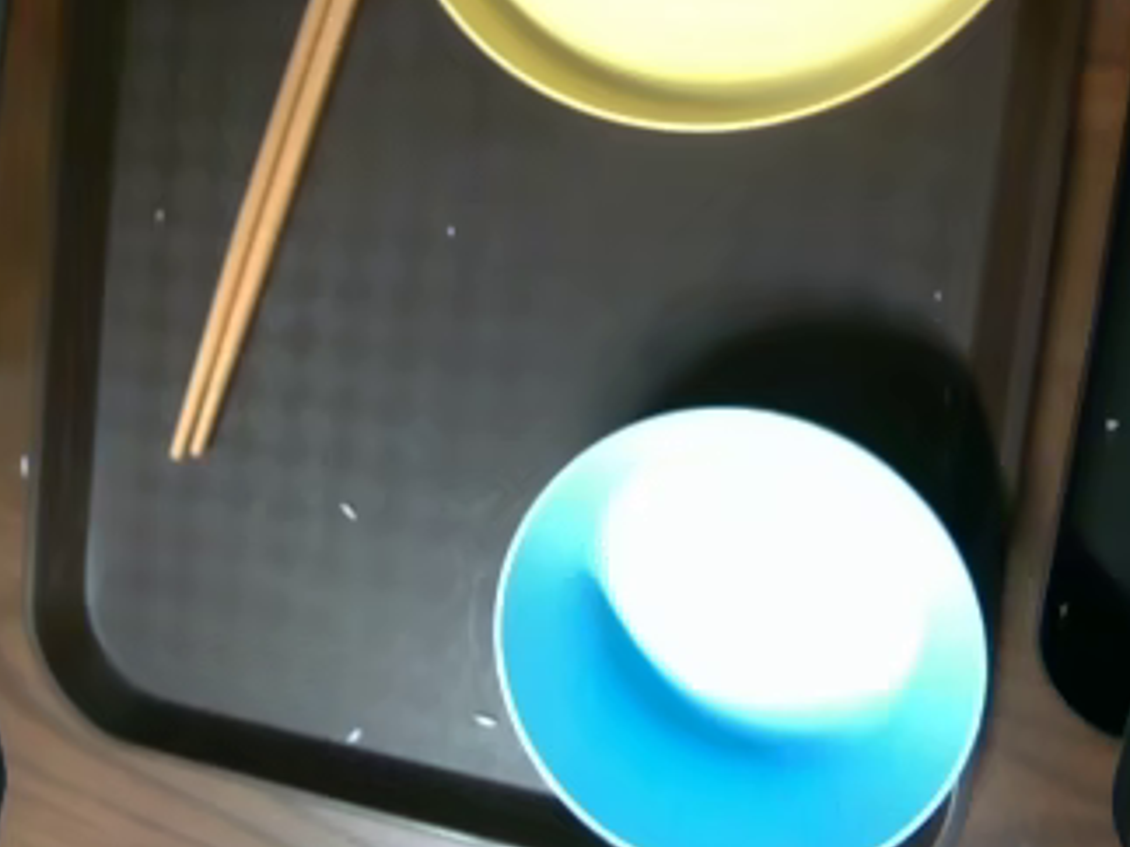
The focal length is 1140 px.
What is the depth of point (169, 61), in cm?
36.7
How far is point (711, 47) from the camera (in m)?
0.32
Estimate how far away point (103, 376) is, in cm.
38.1
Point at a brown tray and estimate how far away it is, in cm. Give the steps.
Location: (558, 274)
Edge pixels: (59, 247), (1029, 383)
Size in pixels = √((1029 − 59)² + (383 − 247)²) = 979 px
Real size ≈ 30.5 cm
Depth = focal length × real size / size in pixels = 1140 × 30.5 / 979 = 35.5 cm
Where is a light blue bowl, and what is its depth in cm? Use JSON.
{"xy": [757, 810], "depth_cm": 30.1}
